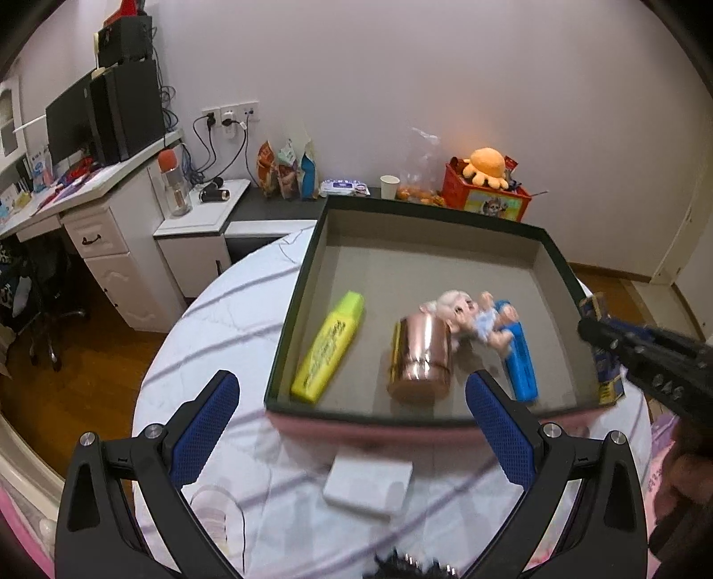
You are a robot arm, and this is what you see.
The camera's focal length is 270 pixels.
**Question:** What is the depth value of the spot at (376, 209)?
**Answer:** 29.7 centimeters

**Question:** Please tell me the depth of the spot at (284, 494) as seen from the camera.
**Answer:** 14.5 centimeters

**Question:** For this image, is the spot at (411, 349) less than 9 centimeters away from the camera?
**Answer:** No

